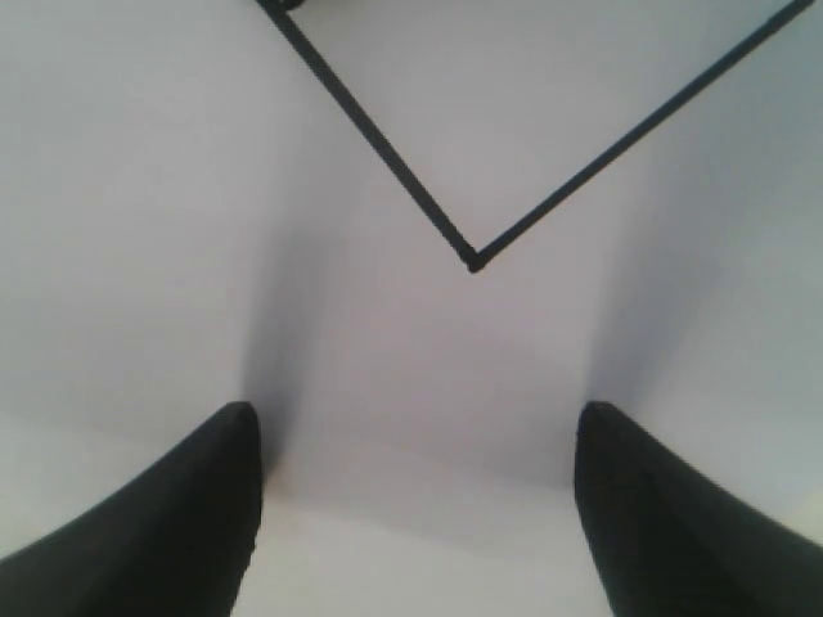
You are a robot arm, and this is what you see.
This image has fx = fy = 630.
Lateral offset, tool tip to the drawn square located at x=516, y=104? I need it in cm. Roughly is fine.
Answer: Right 2 cm.
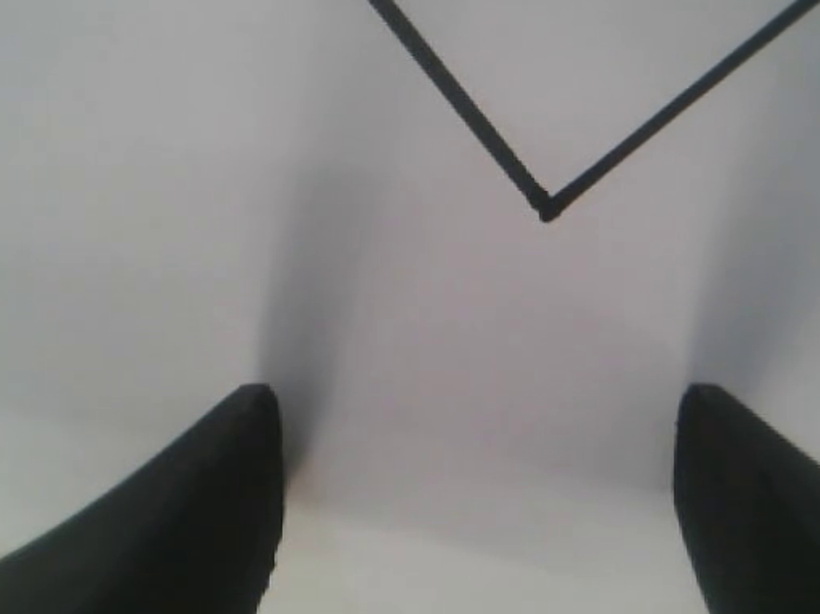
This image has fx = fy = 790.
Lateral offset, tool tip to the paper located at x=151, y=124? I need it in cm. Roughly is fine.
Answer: Left 5 cm.
